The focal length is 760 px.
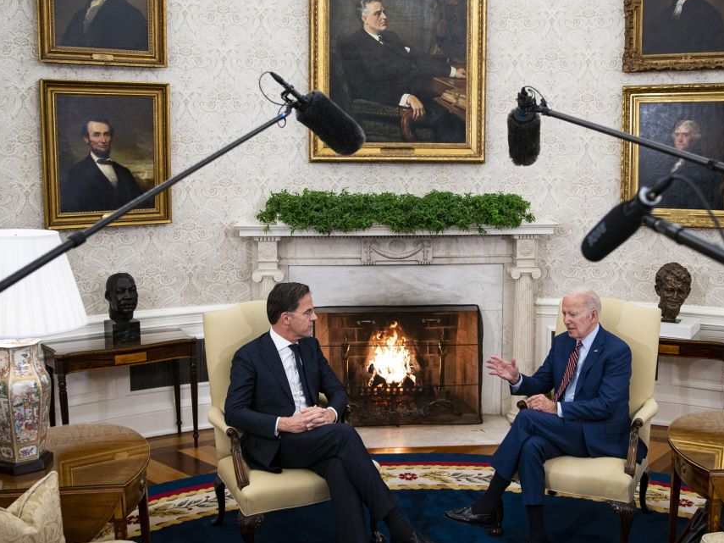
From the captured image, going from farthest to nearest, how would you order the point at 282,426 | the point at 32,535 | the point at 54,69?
the point at 54,69
the point at 282,426
the point at 32,535

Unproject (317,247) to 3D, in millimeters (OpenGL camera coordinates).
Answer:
(-357, 193, -6137)

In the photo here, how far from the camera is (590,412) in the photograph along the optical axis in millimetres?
4040

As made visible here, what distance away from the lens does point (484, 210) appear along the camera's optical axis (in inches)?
234

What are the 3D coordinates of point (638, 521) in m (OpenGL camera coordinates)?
(1.62, -1.46, -4.39)

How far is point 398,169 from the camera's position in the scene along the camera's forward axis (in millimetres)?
6308

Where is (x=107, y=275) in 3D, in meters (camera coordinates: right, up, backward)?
(-1.94, -0.03, -5.97)

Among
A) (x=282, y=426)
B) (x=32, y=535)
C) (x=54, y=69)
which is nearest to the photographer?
(x=32, y=535)

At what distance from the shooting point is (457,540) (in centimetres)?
422

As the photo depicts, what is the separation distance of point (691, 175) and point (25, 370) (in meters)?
4.74

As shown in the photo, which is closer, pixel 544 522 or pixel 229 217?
pixel 544 522

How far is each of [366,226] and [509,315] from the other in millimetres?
1446

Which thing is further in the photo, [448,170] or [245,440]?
[448,170]

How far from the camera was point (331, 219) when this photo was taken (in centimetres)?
589

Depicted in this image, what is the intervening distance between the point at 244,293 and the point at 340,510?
289 centimetres

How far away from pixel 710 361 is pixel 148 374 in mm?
4465

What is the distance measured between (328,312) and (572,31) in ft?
9.98

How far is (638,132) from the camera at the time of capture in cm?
599

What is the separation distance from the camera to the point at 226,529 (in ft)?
14.7

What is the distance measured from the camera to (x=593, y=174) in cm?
616

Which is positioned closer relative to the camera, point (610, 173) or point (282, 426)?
point (282, 426)

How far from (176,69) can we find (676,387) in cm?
473

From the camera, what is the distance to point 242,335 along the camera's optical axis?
175 inches
